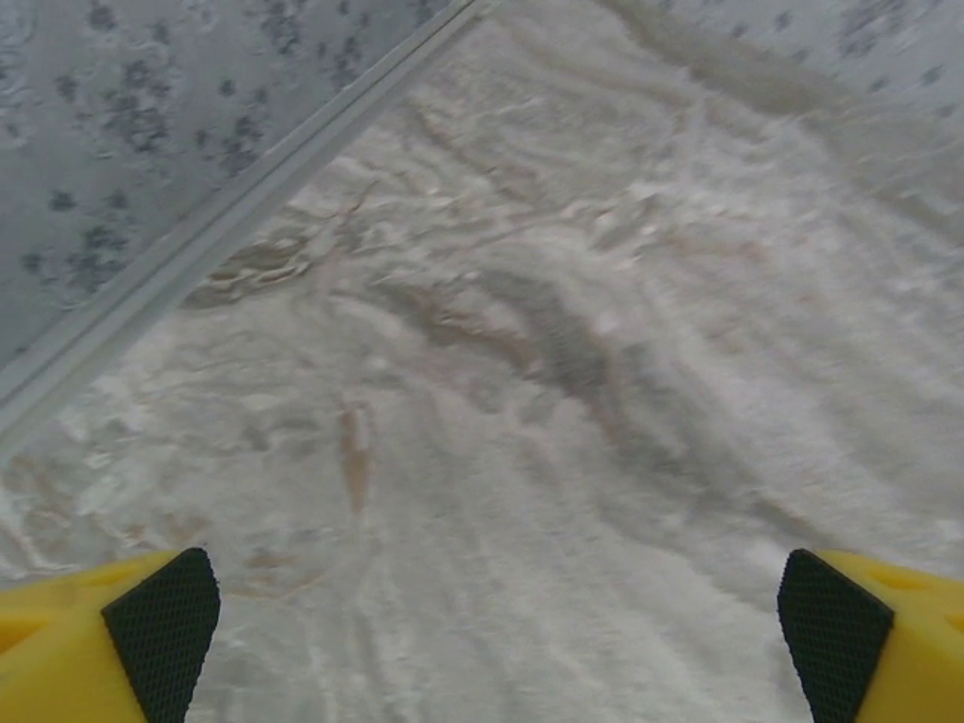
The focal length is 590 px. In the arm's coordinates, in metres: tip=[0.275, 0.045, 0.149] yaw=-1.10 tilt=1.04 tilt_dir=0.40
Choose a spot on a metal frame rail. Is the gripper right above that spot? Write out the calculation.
Metal frame rail: pixel (228, 226)
Spot straight below the gripper: (452, 680)
Offset right in the picture: about -0.129 m
Offset up in the picture: about 0.215 m
Picture right, in the arm's axes = (cos(yaw), sin(yaw)) = (cos(-1.10), sin(-1.10)) = (0.454, -0.891)
Picture up, in the arm's axes = (-sin(yaw), cos(yaw)) = (0.891, 0.454)
Move = offset right * picture right + offset up * picture up = -0.129 * (0.454, -0.891) + 0.215 * (0.891, 0.454) = (0.133, 0.213) m
New position = tip + move = (0.275, 0.045) + (0.133, 0.213) = (0.408, 0.258) m
Distance to move = sqrt(0.133^2 + 0.213^2) = 0.251 m
Lined up (within 0.02 m)? 0.251 >= 0.02, so no
